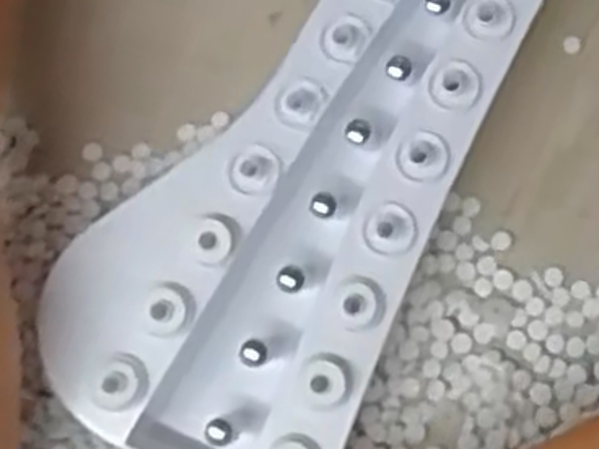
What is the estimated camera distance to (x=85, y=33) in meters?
0.426

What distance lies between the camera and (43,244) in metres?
0.414

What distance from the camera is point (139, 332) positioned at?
373 millimetres

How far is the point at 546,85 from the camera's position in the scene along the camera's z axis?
38.6 cm

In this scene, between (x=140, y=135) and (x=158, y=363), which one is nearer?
(x=158, y=363)

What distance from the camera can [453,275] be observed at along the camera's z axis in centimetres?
38.2

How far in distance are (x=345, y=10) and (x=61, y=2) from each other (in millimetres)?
121

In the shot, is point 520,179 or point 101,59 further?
point 101,59

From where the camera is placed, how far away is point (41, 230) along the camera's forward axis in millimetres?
415

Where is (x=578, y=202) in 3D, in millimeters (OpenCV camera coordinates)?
(103, -8, 378)

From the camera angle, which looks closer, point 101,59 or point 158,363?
point 158,363

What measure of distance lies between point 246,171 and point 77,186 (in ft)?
0.261

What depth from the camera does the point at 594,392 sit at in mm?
369

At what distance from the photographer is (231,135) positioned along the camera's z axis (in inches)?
14.78

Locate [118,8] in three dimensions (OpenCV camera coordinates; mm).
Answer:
(-69, -85, 425)

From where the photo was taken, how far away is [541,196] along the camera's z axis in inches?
14.96

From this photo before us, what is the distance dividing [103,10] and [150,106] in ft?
0.142

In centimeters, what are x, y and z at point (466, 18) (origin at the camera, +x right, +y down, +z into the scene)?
(5.9, -7.3, 36.3)

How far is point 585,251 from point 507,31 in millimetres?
86

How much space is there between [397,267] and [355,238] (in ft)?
0.058

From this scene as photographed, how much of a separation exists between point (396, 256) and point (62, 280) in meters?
0.114
